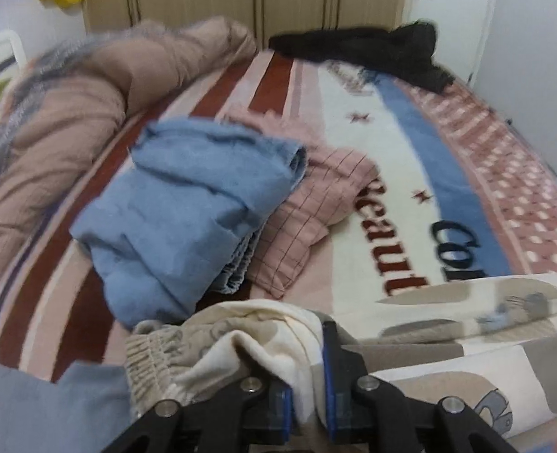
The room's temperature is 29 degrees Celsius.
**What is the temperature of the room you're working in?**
The room is at 29 degrees Celsius.

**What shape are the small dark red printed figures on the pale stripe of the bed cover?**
They are star-shaped.

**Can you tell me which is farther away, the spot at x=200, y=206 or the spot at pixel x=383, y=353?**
spot at x=200, y=206

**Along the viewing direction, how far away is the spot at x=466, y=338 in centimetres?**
18.3

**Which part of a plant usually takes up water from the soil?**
The roots

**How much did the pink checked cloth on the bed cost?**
I can't tell its price from the photo.

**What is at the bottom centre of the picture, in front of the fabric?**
It is my black gripper, with its jaws at the cream and beige fabric.

